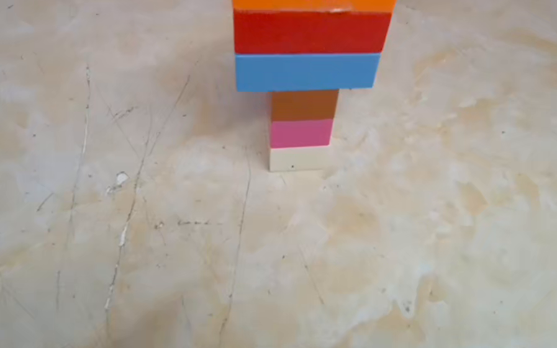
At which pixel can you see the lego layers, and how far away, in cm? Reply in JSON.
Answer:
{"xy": [313, 51], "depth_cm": 17.0}

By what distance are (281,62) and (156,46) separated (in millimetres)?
148

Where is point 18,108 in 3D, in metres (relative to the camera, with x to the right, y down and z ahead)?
(-0.146, -0.036, 0.252)

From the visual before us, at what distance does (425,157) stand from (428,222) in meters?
0.04

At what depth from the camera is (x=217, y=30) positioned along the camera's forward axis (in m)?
0.30

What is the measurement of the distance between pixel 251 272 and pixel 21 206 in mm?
115

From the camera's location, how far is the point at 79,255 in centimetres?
20.2

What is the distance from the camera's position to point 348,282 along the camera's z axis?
0.20 m

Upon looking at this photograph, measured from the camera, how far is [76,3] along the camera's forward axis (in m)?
0.31

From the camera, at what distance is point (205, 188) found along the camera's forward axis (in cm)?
22.5

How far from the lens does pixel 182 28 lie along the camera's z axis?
0.990ft

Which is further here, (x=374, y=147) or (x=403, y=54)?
(x=403, y=54)

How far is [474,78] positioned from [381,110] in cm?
8.3

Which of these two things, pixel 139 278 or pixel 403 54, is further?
pixel 403 54

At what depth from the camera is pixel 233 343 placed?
182 millimetres

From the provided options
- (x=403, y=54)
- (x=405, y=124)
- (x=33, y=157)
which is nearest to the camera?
(x=33, y=157)

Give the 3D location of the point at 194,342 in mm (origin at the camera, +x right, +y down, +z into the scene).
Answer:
(-33, 64, 182)

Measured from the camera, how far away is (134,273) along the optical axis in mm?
198
